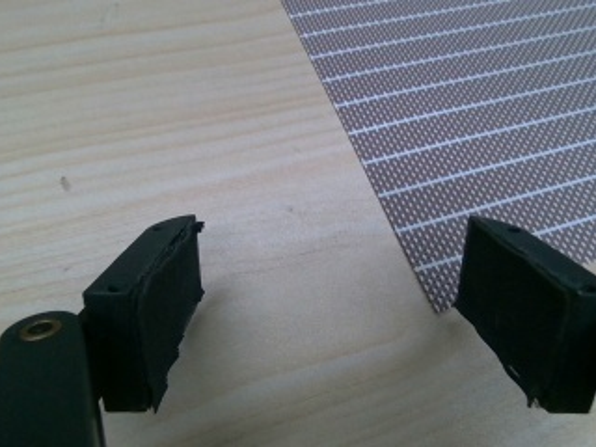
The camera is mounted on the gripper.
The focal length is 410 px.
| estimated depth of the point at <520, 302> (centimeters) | 7.4 |
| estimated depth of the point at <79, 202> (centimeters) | 12.1 |
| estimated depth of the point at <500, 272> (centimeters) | 7.9 |
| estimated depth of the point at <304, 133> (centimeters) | 13.5 |
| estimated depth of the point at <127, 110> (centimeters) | 13.8 |
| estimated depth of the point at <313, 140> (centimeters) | 13.4 |
